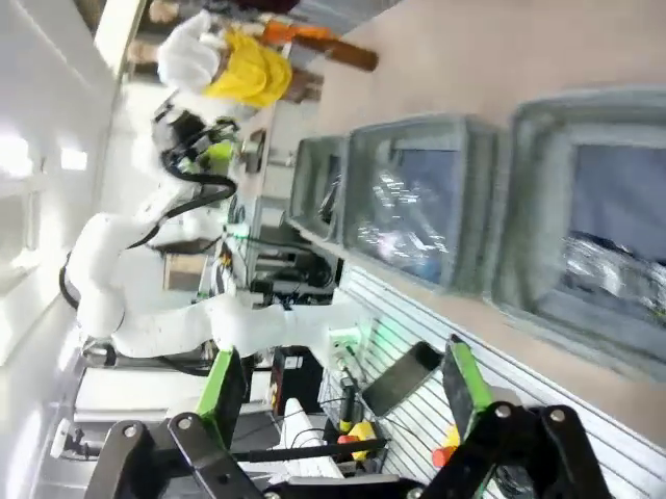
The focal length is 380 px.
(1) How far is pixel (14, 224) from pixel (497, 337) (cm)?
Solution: Roughly 321 cm in a straight line.
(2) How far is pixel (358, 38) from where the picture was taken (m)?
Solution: It's 0.85 m away.
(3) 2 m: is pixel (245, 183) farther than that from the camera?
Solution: yep
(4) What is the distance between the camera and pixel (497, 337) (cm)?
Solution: About 44 cm.
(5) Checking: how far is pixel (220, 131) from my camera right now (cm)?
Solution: Maybe 66 cm.
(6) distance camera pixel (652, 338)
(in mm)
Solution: It's 245 mm away.
